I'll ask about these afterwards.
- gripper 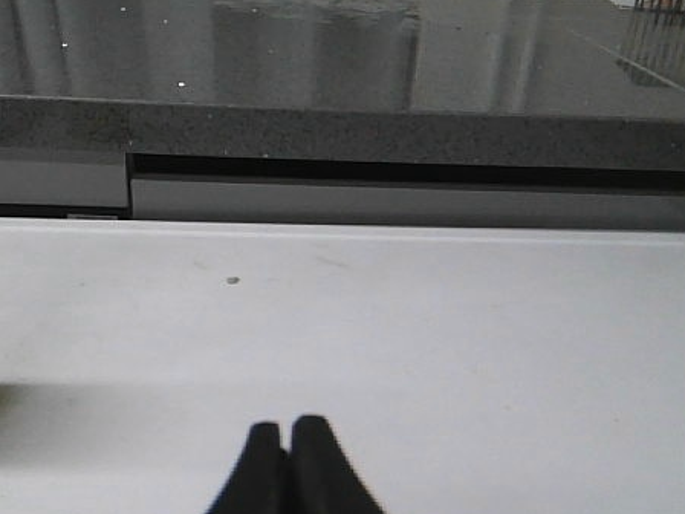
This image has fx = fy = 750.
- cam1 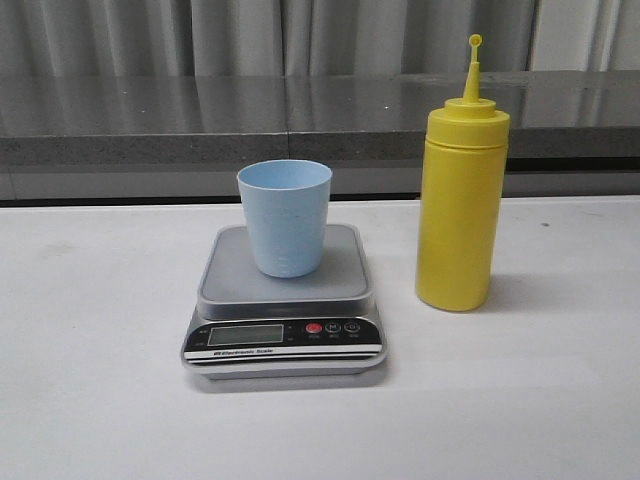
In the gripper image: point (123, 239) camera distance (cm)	54.8
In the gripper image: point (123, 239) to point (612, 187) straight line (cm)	38.6
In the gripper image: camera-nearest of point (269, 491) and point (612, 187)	point (269, 491)
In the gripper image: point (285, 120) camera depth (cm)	54.3
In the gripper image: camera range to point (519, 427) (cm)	39.5
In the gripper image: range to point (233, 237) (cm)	56.4
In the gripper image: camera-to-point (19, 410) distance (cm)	37.1
